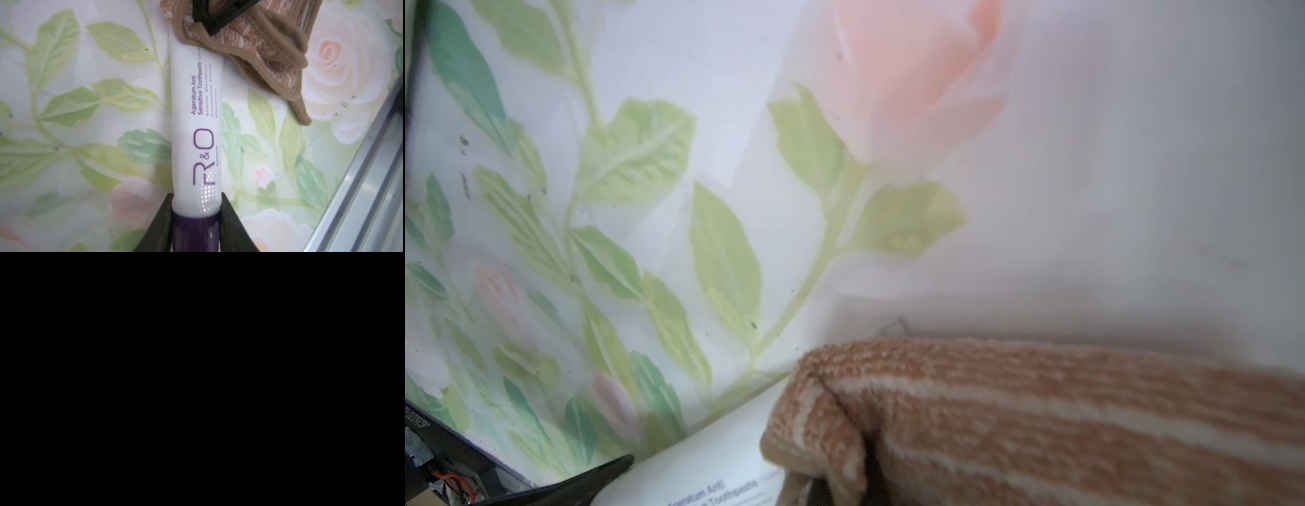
### how much farther is the spot at 285,69 compared to the spot at 182,197
Options: 358 millimetres | 75 millimetres | 164 millimetres | 34 millimetres
34 millimetres

### What depth would a depth sensor at the camera report for the tube located at 196,109?
Options: 90 millimetres | 197 millimetres | 133 millimetres | 292 millimetres
90 millimetres

### Along the viewing direction, how far away is the spot at 152,89?
Options: 201 millimetres | 104 millimetres
104 millimetres

### Which one's nearer, the spot at 209,9 or the spot at 249,240?
Options: the spot at 249,240 | the spot at 209,9
the spot at 249,240

### What is the depth value of the folded brown cloth located at 272,55?
Options: 61 millimetres | 105 millimetres
105 millimetres

### depth from camera for the spot at 245,77
Options: 71 millimetres | 197 millimetres | 118 millimetres | 43 millimetres
118 millimetres

